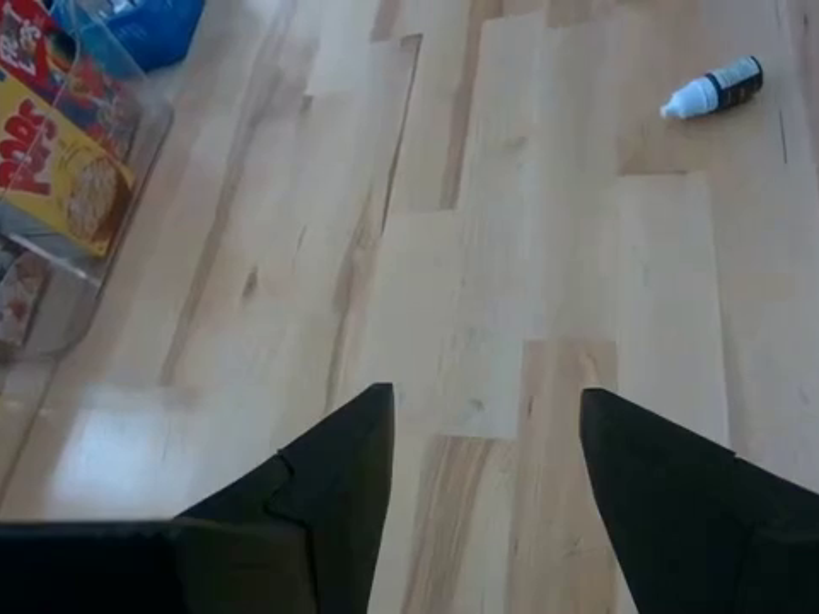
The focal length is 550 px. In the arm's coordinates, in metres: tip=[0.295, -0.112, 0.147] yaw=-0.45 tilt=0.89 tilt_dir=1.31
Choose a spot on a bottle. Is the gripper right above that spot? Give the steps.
Bottle: pixel (731, 84)
Going straight down, the gripper lands at: (544, 523)
Gap right in the image ≈ 0.114 m
Gap up in the image ≈ 0.196 m
Image right, in the arm's axes = (cos(yaw), sin(yaw)) = (cos(-0.45), sin(-0.45)) = (0.900, -0.435)
Image up, in the arm's axes = (-sin(yaw), cos(yaw)) = (0.435, 0.900)
Move = gap right · image right + gap up · image up = 0.114 · (0.900, -0.435) + 0.196 · (0.435, 0.900) = (0.188, 0.127) m
Goal = tip + move = (0.295, -0.112) + (0.188, 0.127) = (0.483, 0.015) m
Distance to move = √(0.188² + 0.127²) = 0.227 m
Lined up (within 0.02 m)? 0.227 ≥ 0.02, so no
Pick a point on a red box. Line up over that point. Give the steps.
Red box: pixel (2, 26)
Going straight down, the gripper lands at: (544, 523)
Gap right in the image ≈ -0.307 m
Gap up in the image ≈ 0.297 m
Image right, in the arm's axes = (cos(yaw), sin(yaw)) = (cos(-0.45), sin(-0.45)) = (0.900, -0.435)
Image up, in the arm's axes = (-sin(yaw), cos(yaw)) = (0.435, 0.900)
Move = gap right · image right + gap up · image up = -0.307 · (0.900, -0.435) + 0.297 · (0.435, 0.900) = (-0.147, 0.401) m
Goal = tip + move = (0.295, -0.112) + (-0.147, 0.401) = (0.148, 0.289) m
Distance to move = √((-0.147)² + 0.401²) = 0.427 m
Lined up before moving (within 0.02 m)? 0.427 ≥ 0.02, so no
